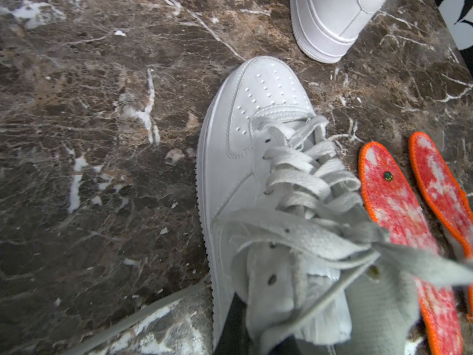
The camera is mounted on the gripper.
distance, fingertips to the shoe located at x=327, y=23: 26cm
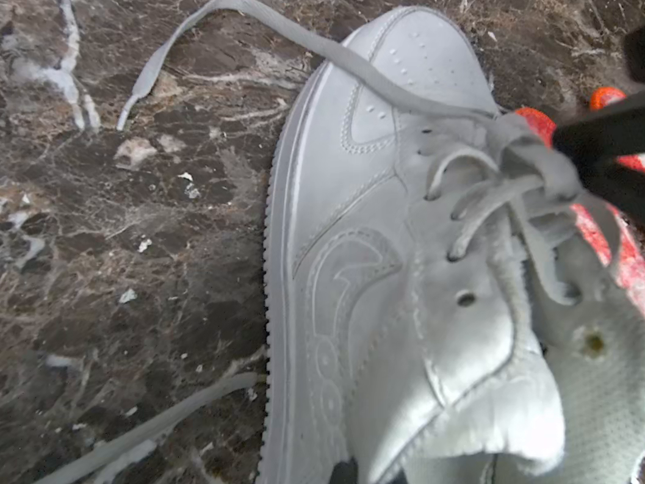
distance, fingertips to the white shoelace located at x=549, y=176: 8cm
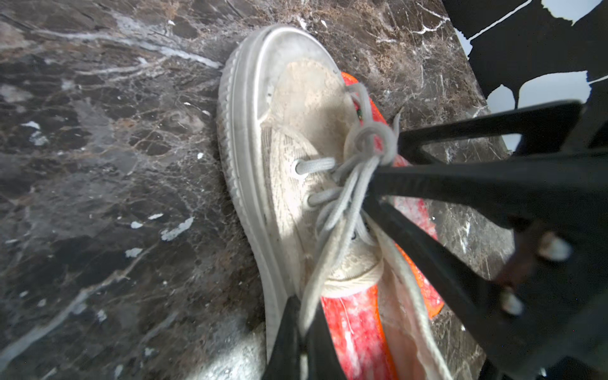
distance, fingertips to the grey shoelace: 5cm
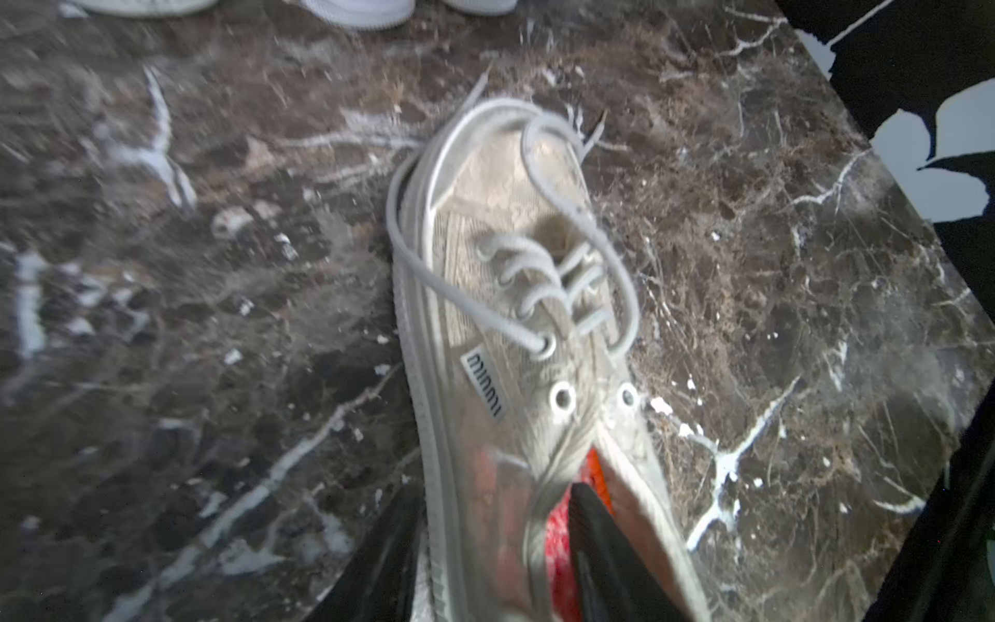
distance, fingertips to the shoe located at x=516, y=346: 4cm
